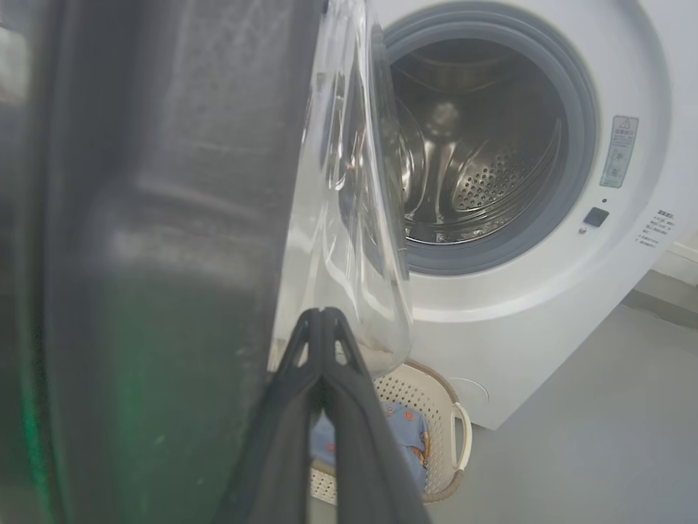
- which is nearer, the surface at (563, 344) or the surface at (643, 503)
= surface at (563, 344)
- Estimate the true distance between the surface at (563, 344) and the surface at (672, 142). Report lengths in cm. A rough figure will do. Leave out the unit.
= 29
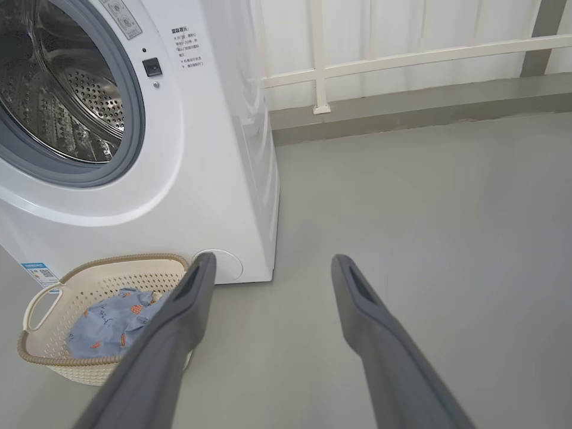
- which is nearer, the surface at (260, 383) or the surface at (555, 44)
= surface at (260, 383)
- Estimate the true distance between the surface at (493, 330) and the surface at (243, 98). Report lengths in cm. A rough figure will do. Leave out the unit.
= 55
